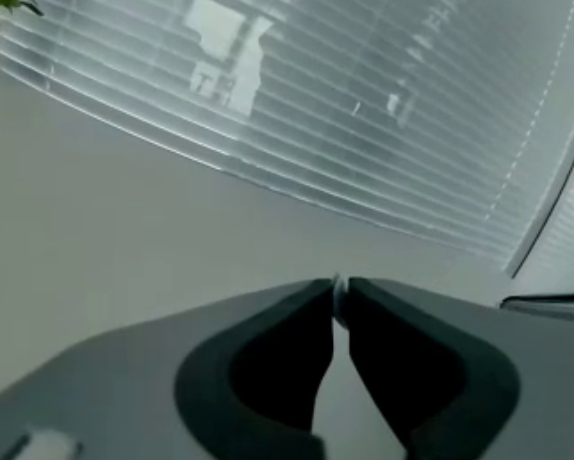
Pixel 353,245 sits 14.9 in from the camera.
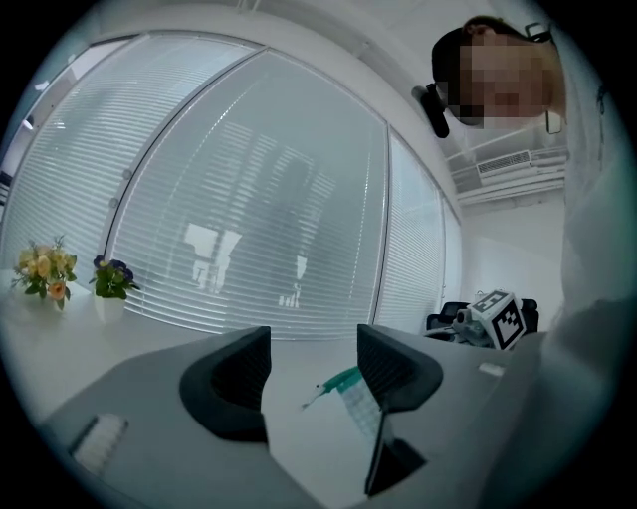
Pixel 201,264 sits 15.0 in from the camera.
